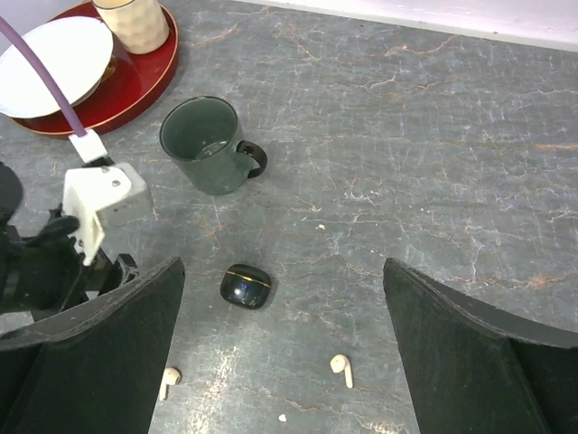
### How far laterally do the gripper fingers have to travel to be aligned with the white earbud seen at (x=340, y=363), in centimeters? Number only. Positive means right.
5.3

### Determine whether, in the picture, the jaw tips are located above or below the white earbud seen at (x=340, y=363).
above

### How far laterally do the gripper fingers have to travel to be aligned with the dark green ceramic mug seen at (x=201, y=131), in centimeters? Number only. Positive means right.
-10.3

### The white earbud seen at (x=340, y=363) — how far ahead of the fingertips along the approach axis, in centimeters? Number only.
3.2

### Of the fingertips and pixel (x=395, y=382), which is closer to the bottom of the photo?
pixel (x=395, y=382)

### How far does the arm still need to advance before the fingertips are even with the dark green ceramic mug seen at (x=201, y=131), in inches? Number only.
11.3

